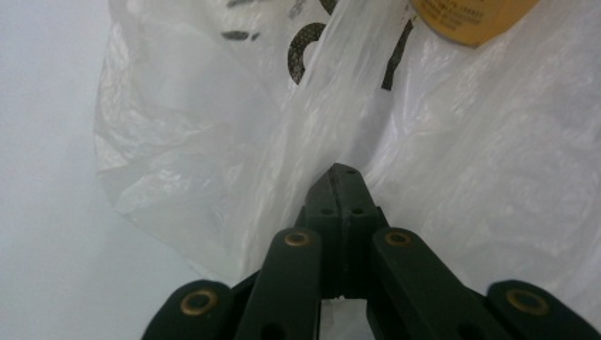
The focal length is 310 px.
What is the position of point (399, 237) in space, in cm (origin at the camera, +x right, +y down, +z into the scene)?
(2.3, 1.6, 7.3)

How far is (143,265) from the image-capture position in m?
0.120

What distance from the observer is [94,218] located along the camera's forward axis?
0.126 metres

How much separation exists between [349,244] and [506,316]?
0.034m

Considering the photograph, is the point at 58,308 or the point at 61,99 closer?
the point at 58,308

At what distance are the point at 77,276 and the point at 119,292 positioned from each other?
0.065 ft

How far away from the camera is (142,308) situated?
0.116 meters

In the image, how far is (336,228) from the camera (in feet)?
0.253

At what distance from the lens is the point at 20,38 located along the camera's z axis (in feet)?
0.500

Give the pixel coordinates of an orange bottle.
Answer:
(469, 19)

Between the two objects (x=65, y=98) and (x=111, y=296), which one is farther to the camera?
(x=65, y=98)

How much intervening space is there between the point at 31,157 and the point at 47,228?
1.35 inches

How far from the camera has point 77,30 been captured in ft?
0.491

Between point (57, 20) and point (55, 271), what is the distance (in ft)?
0.399

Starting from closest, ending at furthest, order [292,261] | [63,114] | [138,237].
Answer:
[292,261], [138,237], [63,114]

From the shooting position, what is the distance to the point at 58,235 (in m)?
0.126

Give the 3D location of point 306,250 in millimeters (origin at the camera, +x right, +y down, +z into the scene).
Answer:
(1, 17, 68)

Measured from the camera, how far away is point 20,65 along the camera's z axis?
149mm
